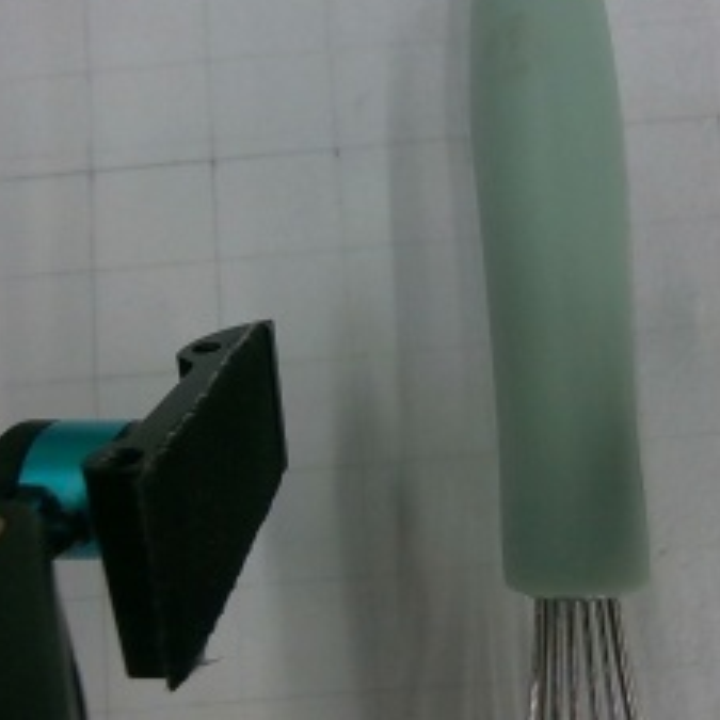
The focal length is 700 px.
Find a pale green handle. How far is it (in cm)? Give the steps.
Location: (545, 88)
Edges: (488, 278), (629, 268)
Size in pixels = √((629 - 488)² + (278 - 268)²) = 141 px
Actual size ≈ 2.1 cm
Distance = focal length × actual size / size in pixels = 700 × 2.1 / 141 = 10.4 cm
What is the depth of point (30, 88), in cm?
13.2
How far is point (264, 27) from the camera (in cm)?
13.2
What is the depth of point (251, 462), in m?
0.087
